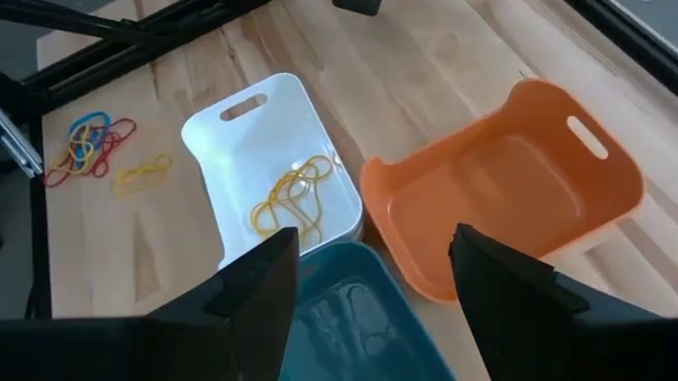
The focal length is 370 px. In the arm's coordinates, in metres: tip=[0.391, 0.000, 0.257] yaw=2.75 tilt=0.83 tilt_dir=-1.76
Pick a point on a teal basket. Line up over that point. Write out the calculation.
Teal basket: pixel (359, 339)
Going straight down, the gripper lands at: (416, 311)
Error right in the image ≈ -0.058 m
Error up in the image ≈ -0.019 m
Image right, in the arm's axes = (cos(yaw), sin(yaw)) = (cos(2.75), sin(2.75)) = (-0.924, 0.382)
Image up, in the arm's axes = (-sin(yaw), cos(yaw)) = (-0.382, -0.924)
Move = error right * image right + error up * image up = -0.058 * (-0.924, 0.382) + (-0.019) * (-0.382, -0.924) = (0.061, -0.005) m
Target = tip + move = (0.391, 0.000) + (0.061, -0.005) = (0.452, -0.005) m
Length of the move = sqrt(0.061^2 + (-0.005)^2) = 0.061 m
Lined up already (within 0.02 m)? 0.061 >= 0.02, so no
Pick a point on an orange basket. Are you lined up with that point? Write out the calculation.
Orange basket: pixel (530, 177)
Going straight down, the gripper lands at: (416, 311)
Error right in the image ≈ 0.123 m
Error up in the image ≈ 0.134 m
Image right, in the arm's axes = (cos(yaw), sin(yaw)) = (cos(2.75), sin(2.75)) = (-0.924, 0.382)
Image up, in the arm's axes = (-sin(yaw), cos(yaw)) = (-0.382, -0.924)
Move = error right * image right + error up * image up = 0.123 * (-0.924, 0.382) + 0.134 * (-0.382, -0.924) = (-0.165, -0.077) m
Target = tip + move = (0.391, 0.000) + (-0.165, -0.077) = (0.226, -0.077) m
Length of the move = sqrt((-0.165)^2 + (-0.077)^2) = 0.182 m
Lined up (within 0.02 m)? 0.182 >= 0.02, so no
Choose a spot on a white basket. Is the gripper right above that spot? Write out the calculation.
White basket: pixel (246, 148)
Going straight down, the gripper lands at: (416, 311)
Error right in the image ≈ -0.192 m
Error up in the image ≈ 0.198 m
Image right, in the arm's axes = (cos(yaw), sin(yaw)) = (cos(2.75), sin(2.75)) = (-0.924, 0.382)
Image up, in the arm's axes = (-sin(yaw), cos(yaw)) = (-0.382, -0.924)
Move = error right * image right + error up * image up = -0.192 * (-0.924, 0.382) + 0.198 * (-0.382, -0.924) = (0.102, -0.256) m
Target = tip + move = (0.391, 0.000) + (0.102, -0.256) = (0.493, -0.256) m
Length of the move = sqrt(0.102^2 + (-0.256)^2) = 0.276 m
Lined up (within 0.02 m)? 0.276 >= 0.02, so no
